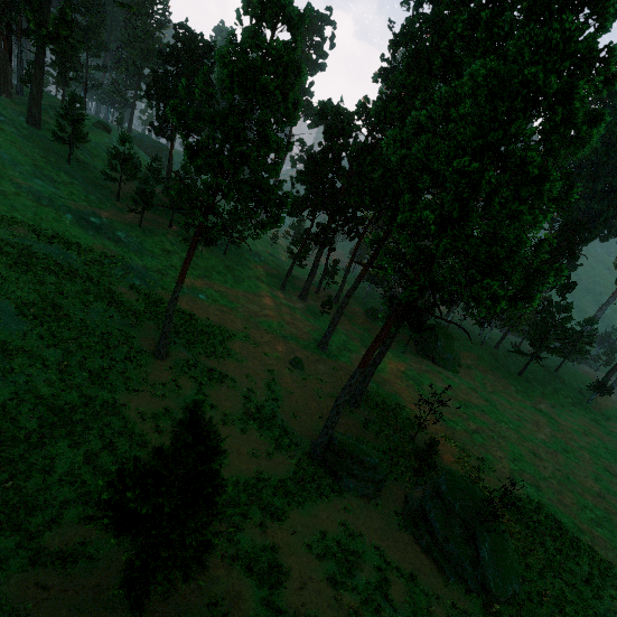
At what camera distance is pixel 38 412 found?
58.5 feet

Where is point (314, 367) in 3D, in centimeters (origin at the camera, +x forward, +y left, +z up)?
(3747, -51, -635)

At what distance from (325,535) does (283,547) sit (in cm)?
286

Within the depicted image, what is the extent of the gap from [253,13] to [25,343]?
22.0 m

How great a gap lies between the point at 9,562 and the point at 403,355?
48.3m

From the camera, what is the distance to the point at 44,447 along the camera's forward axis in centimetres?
1631

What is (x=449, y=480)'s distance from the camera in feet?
77.4

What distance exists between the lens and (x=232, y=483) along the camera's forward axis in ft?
66.3

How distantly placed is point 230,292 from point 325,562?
31.6 meters

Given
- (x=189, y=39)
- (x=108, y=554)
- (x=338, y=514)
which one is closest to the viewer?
(x=108, y=554)

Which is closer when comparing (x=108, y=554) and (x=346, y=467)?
(x=108, y=554)

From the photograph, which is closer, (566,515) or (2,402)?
(2,402)

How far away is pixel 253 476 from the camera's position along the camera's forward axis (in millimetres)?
21331

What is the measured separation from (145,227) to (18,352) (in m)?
28.4

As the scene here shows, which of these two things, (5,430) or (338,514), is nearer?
(5,430)

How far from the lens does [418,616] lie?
17.6 m

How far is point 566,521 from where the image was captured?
30.1 metres

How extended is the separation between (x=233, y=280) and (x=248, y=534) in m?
34.2

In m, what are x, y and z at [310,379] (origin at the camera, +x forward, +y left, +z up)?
(35.13, -0.15, -7.07)

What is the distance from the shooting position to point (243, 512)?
18688 mm

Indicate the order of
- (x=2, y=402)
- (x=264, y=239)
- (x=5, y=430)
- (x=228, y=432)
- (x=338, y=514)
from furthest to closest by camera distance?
(x=264, y=239)
(x=228, y=432)
(x=338, y=514)
(x=2, y=402)
(x=5, y=430)

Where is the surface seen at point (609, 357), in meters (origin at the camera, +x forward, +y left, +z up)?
(75.89, -62.11, -10.46)

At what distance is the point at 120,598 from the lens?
12689 millimetres
